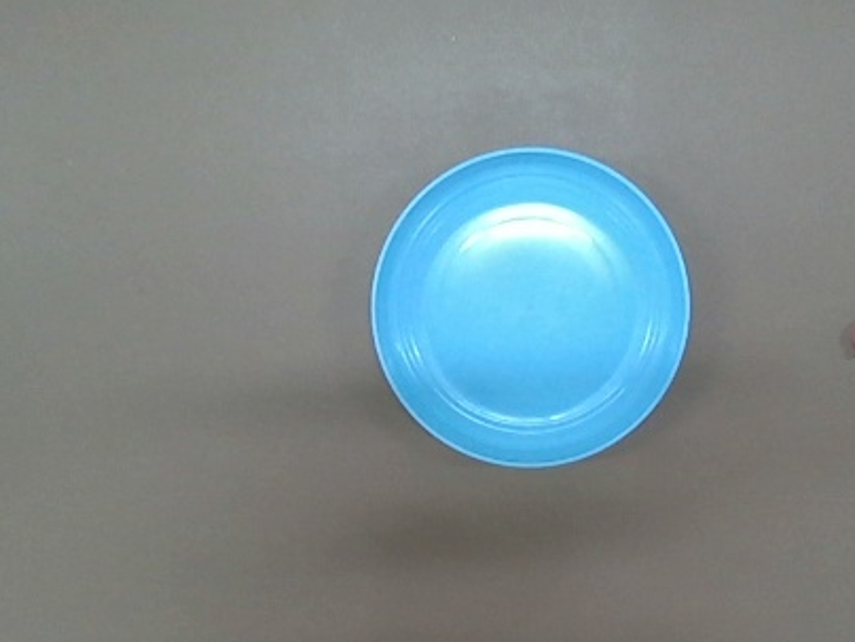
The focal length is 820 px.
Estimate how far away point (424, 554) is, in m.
0.571
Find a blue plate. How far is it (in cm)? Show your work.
Pixel: (532, 287)
Edges: (531, 149), (531, 467)
Size in pixels = 467 - 149 = 318 px
Physical size ≈ 19.7 cm
Depth = focal length * physical size / size in pixels = 820 * 19.7 / 318 = 50.8 cm
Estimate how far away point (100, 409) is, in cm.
54.3
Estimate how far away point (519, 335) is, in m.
0.530
